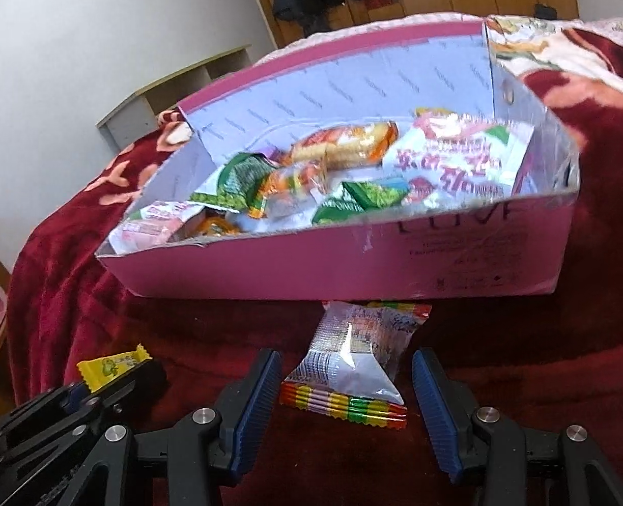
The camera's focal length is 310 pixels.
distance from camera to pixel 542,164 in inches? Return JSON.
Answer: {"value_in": 4.7}
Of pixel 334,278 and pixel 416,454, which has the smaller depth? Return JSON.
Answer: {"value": "pixel 416,454"}
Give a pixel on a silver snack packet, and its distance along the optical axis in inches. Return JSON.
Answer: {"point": [356, 360], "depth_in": 4.0}
